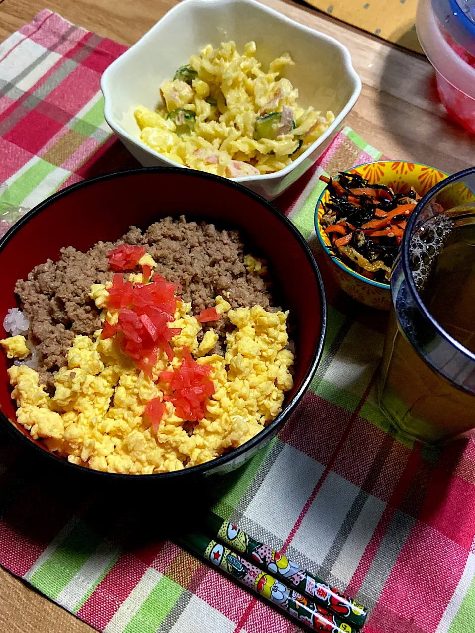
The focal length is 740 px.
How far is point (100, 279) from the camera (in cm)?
35.4
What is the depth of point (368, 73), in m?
0.471
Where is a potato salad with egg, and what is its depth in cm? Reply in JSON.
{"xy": [231, 115], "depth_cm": 42.0}
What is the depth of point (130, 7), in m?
0.496
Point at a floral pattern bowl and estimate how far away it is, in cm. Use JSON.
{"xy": [398, 184], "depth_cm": 39.2}
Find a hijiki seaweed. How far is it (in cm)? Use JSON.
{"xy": [366, 223], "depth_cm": 37.6}
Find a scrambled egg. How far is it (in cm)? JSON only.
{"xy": [125, 391], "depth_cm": 32.7}
